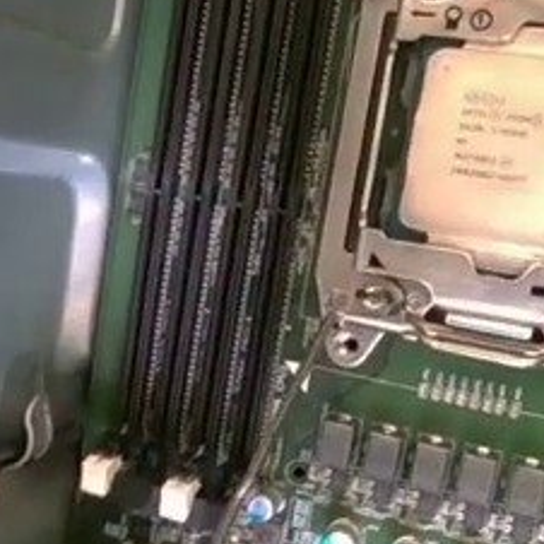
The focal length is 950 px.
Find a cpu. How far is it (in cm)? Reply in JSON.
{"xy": [525, 148], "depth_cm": 19.0}
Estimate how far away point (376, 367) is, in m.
0.213
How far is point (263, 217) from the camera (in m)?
0.219
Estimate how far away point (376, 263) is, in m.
0.204
